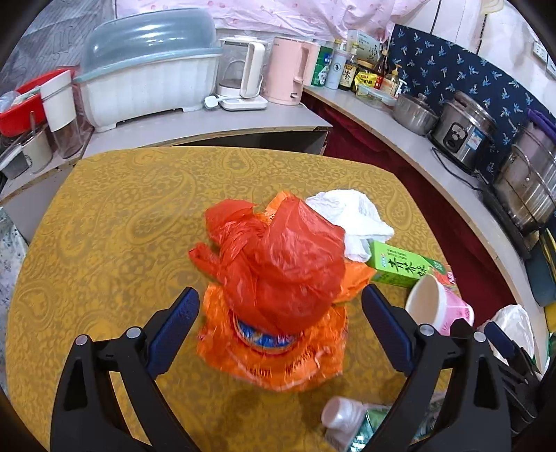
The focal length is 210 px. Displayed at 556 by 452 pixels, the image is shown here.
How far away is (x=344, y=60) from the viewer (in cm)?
66.4

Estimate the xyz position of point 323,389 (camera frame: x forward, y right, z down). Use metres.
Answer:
(0.147, 0.040, 0.146)

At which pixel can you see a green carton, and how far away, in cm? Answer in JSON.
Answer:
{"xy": [403, 264], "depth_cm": 22.0}

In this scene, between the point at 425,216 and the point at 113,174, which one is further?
the point at 425,216

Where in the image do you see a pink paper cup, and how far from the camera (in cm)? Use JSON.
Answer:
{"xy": [438, 306], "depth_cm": 15.8}

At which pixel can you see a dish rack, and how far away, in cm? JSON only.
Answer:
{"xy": [146, 77], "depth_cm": 33.6}

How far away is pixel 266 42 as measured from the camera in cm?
44.5

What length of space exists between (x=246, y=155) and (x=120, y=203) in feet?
0.715

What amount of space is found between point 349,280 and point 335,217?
76 mm

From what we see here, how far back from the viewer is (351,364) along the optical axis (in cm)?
16.5

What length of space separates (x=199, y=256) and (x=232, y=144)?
0.392 metres

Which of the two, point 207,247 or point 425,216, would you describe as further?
point 425,216

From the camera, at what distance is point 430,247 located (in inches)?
11.54

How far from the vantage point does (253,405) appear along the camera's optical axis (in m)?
0.131

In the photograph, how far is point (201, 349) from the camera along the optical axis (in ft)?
0.455

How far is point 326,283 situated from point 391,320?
0.059 metres

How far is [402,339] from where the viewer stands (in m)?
0.064

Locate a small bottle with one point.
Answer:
(341, 417)

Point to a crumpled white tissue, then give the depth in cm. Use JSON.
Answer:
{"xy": [354, 219], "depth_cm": 25.8}

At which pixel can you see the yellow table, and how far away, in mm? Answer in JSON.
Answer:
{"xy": [115, 216], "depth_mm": 221}

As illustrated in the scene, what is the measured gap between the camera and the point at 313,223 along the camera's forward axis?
0.134m

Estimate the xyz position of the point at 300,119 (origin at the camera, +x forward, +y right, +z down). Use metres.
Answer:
(0.581, 0.063, -0.318)

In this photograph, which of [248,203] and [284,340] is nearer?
[284,340]
